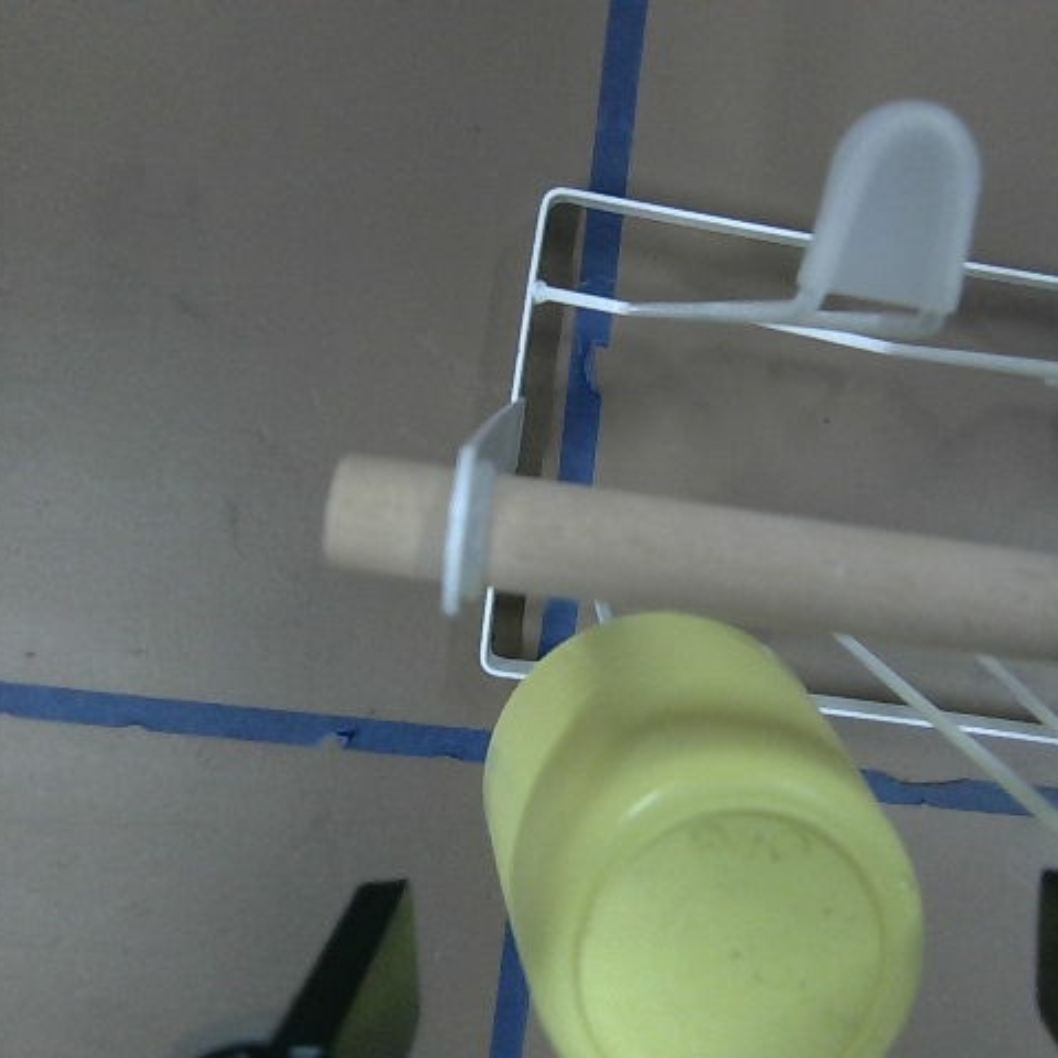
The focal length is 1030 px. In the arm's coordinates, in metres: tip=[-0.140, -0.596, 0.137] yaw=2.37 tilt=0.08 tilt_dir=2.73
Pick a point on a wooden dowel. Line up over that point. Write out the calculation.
Wooden dowel: pixel (768, 571)
Spot straight below the gripper: (719, 898)
Error right in the picture: about 0.001 m
Error up in the picture: about 0.056 m
Picture right, in the arm's axes = (cos(yaw), sin(yaw)) = (cos(2.37), sin(2.37)) = (-0.717, 0.697)
Picture up, in the arm's axes = (-sin(yaw), cos(yaw)) = (-0.697, -0.717)
Move = error right * picture right + error up * picture up = 0.001 * (-0.717, 0.697) + 0.056 * (-0.697, -0.717) = (-0.040, -0.039) m
New position = tip + move = (-0.140, -0.596) + (-0.040, -0.039) = (-0.180, -0.635) m
Distance to move = sqrt((-0.040)^2 + (-0.039)^2) = 0.056 m
Lined up before moving (within 0.02 m)? 0.056 >= 0.02, so no
